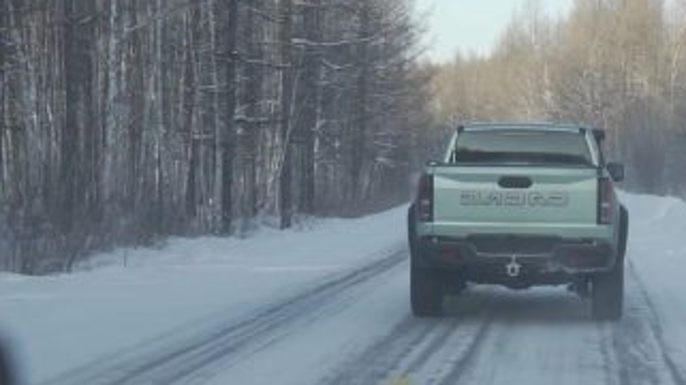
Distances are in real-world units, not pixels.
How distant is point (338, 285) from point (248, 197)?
2294 centimetres

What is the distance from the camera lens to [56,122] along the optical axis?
43270 mm

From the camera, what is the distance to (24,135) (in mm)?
38638

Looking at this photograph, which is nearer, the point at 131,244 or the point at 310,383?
the point at 310,383

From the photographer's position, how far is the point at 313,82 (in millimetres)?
40641

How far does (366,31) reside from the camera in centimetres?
4556

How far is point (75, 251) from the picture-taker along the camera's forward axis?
70.3 ft

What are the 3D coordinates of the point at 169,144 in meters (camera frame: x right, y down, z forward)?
(-5.86, -1.65, 44.52)

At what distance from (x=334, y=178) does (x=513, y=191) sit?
38823mm

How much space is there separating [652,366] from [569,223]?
282 centimetres

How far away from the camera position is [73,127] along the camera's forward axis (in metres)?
27.2

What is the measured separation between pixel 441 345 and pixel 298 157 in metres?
32.9

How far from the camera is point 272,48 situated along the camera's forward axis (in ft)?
127

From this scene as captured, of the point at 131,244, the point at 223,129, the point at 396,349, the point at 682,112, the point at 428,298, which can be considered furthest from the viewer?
the point at 682,112

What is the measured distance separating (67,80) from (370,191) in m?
28.2

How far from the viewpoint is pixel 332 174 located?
53.2 metres

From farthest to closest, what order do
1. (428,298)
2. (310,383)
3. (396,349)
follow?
1. (428,298)
2. (396,349)
3. (310,383)

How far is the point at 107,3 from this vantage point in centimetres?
3956

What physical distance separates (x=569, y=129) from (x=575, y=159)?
371 millimetres

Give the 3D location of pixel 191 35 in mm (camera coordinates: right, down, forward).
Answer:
(-4655, -4850, 40135)

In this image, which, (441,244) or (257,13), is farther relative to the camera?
(257,13)

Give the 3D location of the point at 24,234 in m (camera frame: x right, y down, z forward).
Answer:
(-5.34, 0.69, 22.30)

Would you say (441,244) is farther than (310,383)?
Yes
